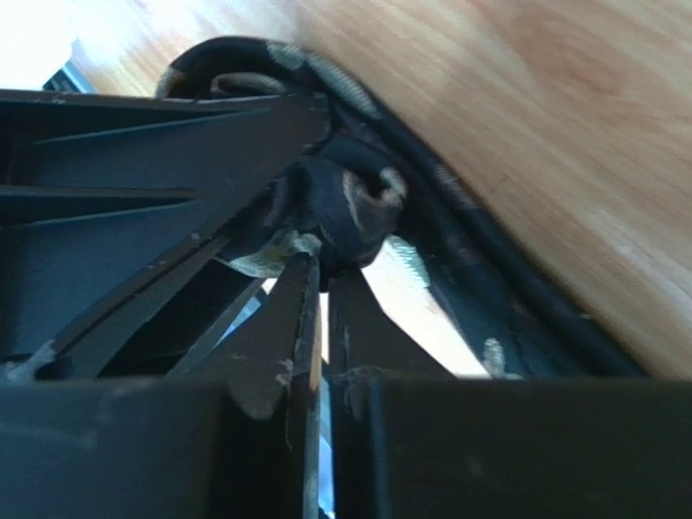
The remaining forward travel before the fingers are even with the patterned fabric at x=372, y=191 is 1.3 cm.
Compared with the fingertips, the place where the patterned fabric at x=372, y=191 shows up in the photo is higher.
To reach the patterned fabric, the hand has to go right.
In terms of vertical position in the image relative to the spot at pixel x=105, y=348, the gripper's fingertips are further up.
